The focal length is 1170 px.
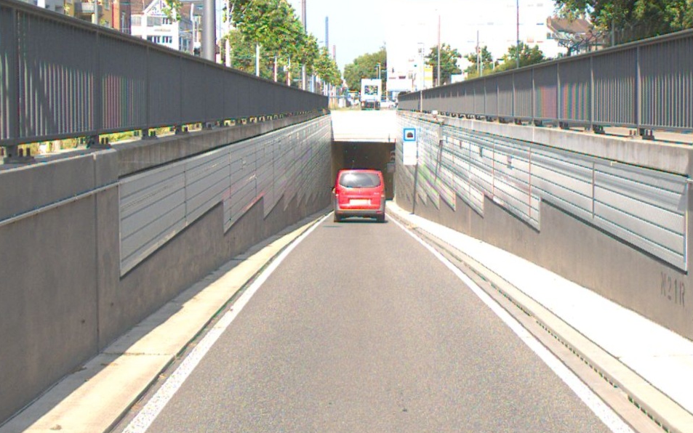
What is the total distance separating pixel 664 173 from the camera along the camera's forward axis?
11096mm

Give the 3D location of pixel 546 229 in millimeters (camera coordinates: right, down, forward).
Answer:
(3024, 181, 17669)

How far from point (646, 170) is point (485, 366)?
3716mm

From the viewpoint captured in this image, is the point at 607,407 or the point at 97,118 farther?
the point at 97,118

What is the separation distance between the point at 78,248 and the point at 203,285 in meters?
6.29

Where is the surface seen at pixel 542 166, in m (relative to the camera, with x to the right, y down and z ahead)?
(2.99, -0.73, 17.87)

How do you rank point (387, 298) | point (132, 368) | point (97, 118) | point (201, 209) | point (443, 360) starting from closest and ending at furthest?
point (132, 368), point (443, 360), point (97, 118), point (387, 298), point (201, 209)

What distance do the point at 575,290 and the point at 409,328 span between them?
149 inches

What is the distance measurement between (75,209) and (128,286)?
2024mm

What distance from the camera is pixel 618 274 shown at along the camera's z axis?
42.1ft

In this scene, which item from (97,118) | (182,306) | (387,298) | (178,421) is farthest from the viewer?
(387,298)

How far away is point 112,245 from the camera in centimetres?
958

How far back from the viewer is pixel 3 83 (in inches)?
293

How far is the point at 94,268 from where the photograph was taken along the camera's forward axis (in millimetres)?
8968

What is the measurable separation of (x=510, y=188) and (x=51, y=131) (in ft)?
45.6

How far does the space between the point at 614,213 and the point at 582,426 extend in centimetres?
629

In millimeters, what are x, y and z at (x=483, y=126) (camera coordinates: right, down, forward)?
(3118, -1935, 26495)

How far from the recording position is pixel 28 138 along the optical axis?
7.99 m

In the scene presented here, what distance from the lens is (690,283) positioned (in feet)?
33.0

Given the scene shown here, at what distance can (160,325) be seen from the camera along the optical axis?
10940 mm

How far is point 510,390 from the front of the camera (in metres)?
8.13

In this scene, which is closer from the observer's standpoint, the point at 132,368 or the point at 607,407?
the point at 607,407

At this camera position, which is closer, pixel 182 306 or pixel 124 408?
pixel 124 408
